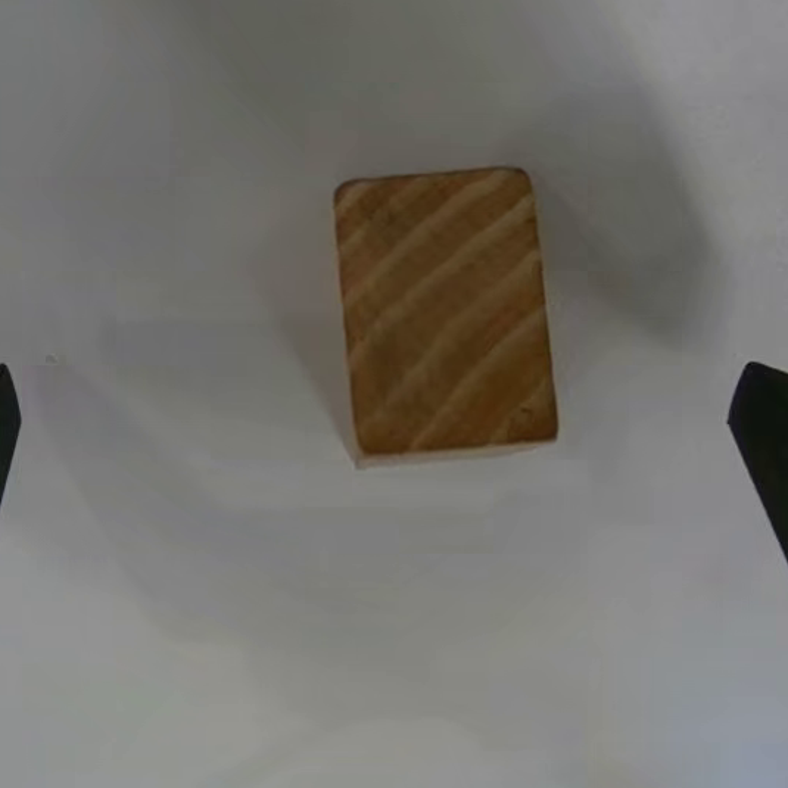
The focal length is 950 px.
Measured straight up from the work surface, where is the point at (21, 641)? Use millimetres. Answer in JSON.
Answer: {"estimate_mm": 0}
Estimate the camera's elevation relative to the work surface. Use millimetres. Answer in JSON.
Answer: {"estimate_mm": 113}
